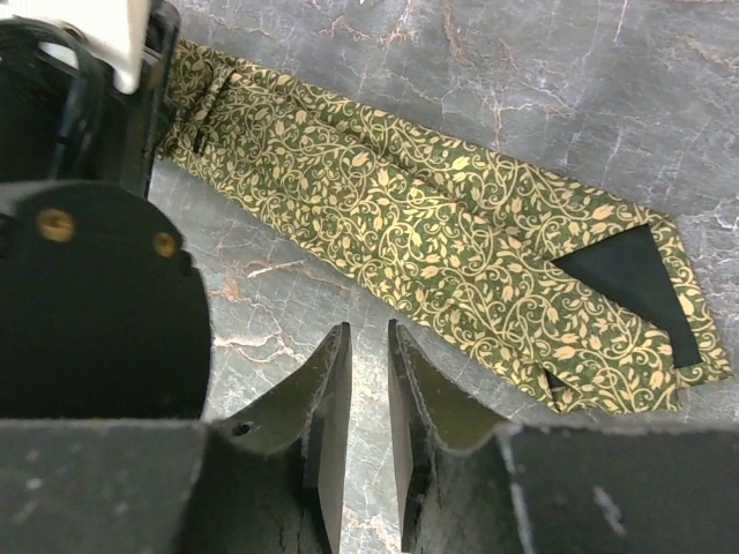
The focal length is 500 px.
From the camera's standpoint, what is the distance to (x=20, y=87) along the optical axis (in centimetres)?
13.3

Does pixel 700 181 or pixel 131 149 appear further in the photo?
pixel 700 181

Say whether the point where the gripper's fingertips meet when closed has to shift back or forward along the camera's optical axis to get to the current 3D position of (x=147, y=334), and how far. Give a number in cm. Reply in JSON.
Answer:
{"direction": "back", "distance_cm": 7.3}

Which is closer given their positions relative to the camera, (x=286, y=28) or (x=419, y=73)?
(x=419, y=73)

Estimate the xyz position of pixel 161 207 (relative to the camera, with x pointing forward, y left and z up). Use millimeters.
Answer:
(274, 114, 38)

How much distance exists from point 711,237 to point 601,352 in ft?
0.18

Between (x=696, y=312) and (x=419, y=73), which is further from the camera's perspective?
(x=419, y=73)

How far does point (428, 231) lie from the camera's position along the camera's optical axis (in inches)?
7.88

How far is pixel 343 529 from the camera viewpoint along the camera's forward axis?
221 millimetres

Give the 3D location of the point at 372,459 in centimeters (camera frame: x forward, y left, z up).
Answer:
(21.7, -0.1, -8.0)

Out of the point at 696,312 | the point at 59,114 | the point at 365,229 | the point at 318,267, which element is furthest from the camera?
the point at 318,267

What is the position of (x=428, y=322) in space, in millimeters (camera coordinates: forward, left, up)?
(204, -24, -19)

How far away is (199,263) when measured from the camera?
0.26m

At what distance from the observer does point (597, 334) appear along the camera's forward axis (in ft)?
0.58

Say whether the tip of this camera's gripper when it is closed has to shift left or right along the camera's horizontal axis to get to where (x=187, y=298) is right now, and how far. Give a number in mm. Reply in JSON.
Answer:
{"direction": "left", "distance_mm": 31}

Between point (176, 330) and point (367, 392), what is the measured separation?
14.7cm

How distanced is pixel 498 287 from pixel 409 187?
2.13 inches

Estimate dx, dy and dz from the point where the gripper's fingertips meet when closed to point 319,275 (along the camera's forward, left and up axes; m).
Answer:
(0.083, 0.023, 0.018)

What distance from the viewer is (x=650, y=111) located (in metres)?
0.18

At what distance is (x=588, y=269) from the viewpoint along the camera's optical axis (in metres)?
0.18

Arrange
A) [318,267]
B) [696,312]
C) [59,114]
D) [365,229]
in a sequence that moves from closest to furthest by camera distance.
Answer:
[59,114] < [696,312] < [365,229] < [318,267]

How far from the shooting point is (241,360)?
24.8cm

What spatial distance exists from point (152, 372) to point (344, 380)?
0.147ft

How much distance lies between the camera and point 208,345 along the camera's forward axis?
91mm

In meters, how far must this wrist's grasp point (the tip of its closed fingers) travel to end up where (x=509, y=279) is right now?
0.07

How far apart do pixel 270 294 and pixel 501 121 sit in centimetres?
13.1

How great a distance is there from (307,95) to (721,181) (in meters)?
0.17
